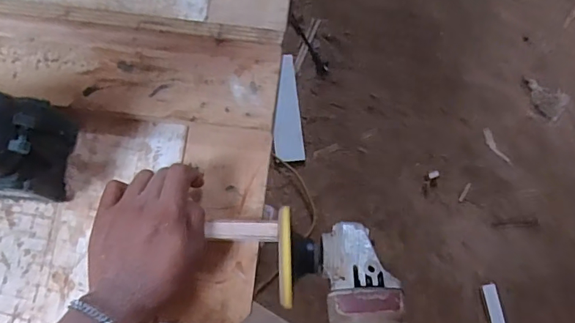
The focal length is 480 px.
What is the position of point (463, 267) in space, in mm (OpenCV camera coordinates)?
(458, 274, 1239)

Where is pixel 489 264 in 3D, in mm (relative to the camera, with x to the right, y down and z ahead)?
(516, 263, 1220)

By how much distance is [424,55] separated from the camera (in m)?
1.373

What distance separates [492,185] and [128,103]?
1.072 metres

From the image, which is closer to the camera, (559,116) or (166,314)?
(166,314)

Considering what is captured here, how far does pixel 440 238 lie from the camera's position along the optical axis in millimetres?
1268

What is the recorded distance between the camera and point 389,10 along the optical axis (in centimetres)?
139.5

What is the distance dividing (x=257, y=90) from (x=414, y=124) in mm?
942

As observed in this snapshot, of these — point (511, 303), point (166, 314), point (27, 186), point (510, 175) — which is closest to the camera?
point (27, 186)

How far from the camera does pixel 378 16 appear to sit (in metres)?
1.398

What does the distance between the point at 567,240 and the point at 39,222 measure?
126.8 cm

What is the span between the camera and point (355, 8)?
1396mm

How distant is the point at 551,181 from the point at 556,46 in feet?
1.271

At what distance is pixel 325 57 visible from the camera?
137.4 cm

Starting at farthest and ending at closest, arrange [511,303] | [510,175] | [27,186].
1. [510,175]
2. [511,303]
3. [27,186]

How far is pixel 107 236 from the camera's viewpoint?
0.410 m

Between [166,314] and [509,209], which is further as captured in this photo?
[509,209]

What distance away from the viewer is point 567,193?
1.285m

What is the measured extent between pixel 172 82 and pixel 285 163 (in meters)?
0.840

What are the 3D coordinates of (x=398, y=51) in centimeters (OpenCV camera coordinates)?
(32.1, -31.8, 138.2)

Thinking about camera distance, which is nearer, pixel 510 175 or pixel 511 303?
pixel 511 303

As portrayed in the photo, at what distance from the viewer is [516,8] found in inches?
54.46
